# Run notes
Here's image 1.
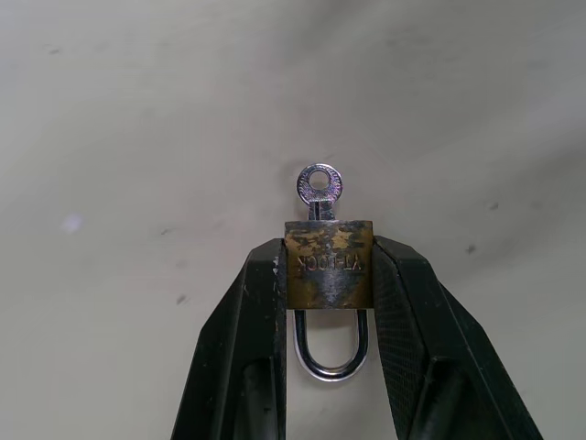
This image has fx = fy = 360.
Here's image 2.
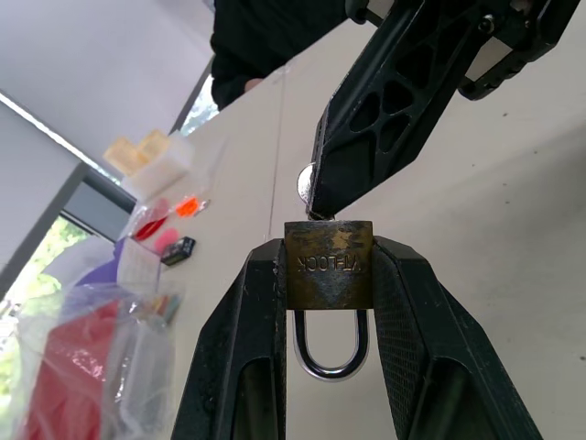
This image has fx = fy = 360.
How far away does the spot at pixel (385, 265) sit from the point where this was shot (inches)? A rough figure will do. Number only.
3
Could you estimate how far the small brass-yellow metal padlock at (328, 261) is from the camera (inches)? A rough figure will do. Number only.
4
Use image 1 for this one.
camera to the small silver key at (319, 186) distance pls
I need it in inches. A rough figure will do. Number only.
4
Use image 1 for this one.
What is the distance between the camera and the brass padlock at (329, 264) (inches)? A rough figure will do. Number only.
4
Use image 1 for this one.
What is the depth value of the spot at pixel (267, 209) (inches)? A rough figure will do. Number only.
4
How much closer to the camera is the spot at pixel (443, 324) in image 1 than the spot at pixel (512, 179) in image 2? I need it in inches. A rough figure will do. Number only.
7
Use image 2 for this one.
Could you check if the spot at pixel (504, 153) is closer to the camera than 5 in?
No
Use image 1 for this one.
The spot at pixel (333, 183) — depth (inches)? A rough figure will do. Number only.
4
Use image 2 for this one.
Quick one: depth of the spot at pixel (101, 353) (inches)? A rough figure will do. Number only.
13
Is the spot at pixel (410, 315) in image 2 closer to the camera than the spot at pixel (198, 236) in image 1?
Yes
